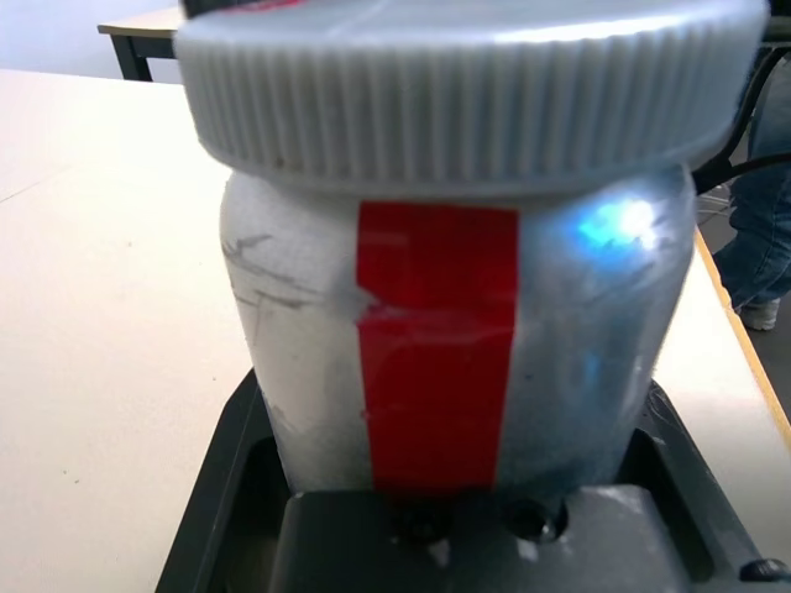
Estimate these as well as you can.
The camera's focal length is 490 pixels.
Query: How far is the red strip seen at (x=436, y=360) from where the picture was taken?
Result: Its depth is about 5.6 cm.
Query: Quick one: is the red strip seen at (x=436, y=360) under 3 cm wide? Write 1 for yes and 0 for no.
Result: 1
